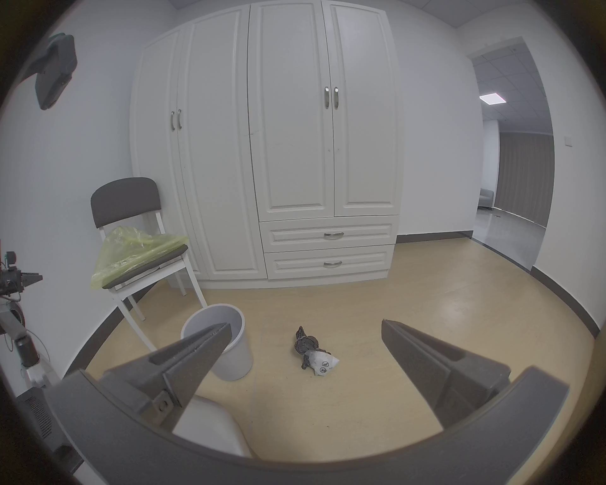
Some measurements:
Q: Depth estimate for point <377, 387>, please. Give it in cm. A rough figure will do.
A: 44 cm
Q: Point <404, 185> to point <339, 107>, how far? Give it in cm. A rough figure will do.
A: 104 cm
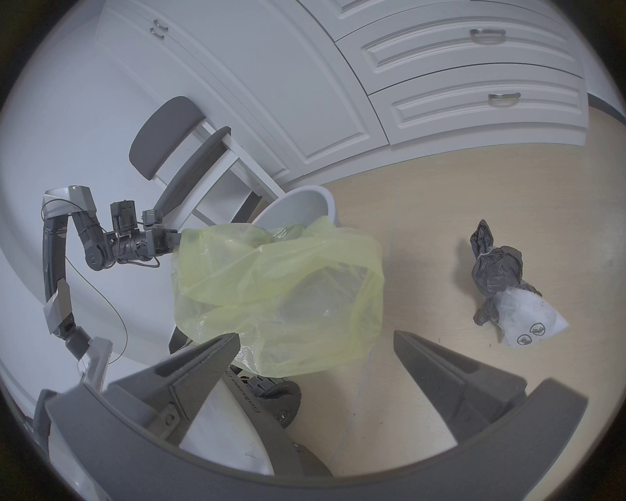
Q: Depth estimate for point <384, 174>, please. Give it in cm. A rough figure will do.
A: 56 cm
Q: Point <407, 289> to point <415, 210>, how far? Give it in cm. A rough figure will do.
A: 22 cm
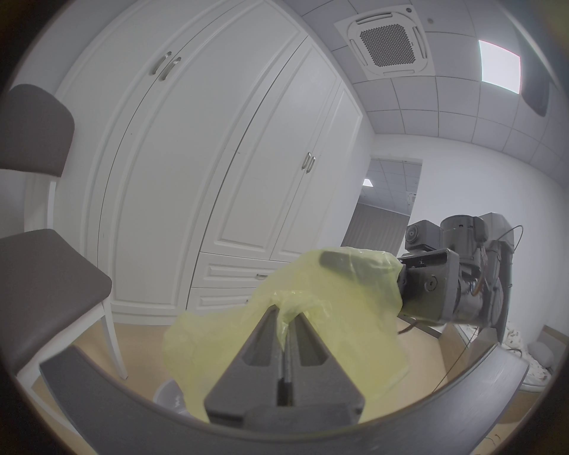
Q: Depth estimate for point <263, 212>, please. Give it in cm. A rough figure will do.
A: 75 cm
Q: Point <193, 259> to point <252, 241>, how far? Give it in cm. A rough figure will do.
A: 29 cm
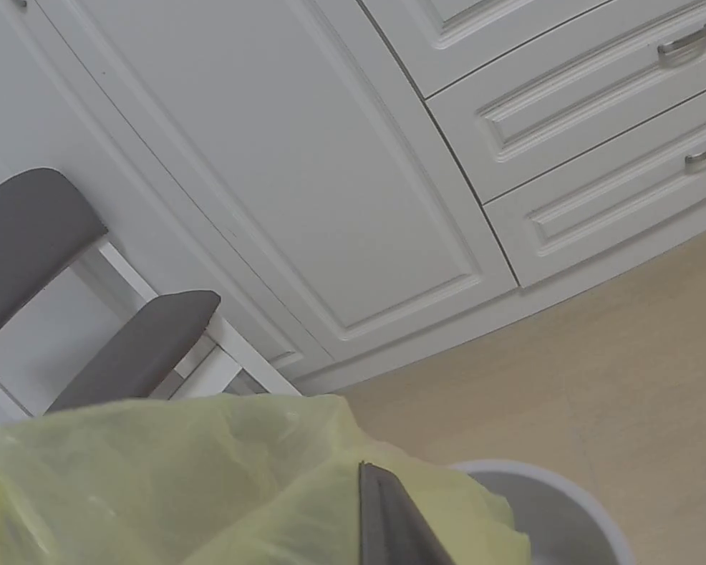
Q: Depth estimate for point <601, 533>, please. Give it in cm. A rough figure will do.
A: 18 cm
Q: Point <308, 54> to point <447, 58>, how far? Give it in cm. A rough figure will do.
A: 19 cm
